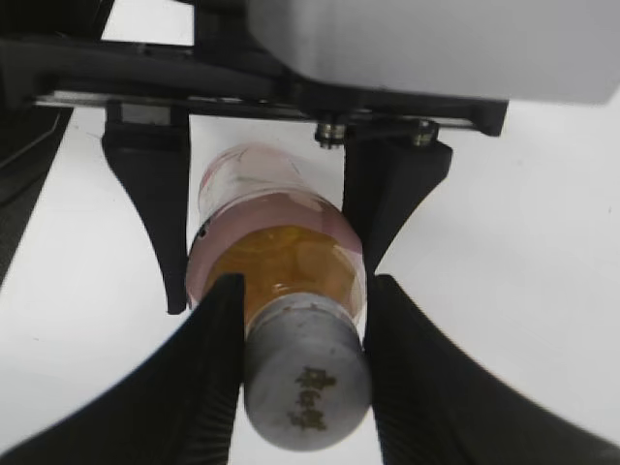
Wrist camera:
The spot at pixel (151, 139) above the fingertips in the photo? yes
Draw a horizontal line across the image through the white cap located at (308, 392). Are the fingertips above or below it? above
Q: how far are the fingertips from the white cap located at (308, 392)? 2.6cm
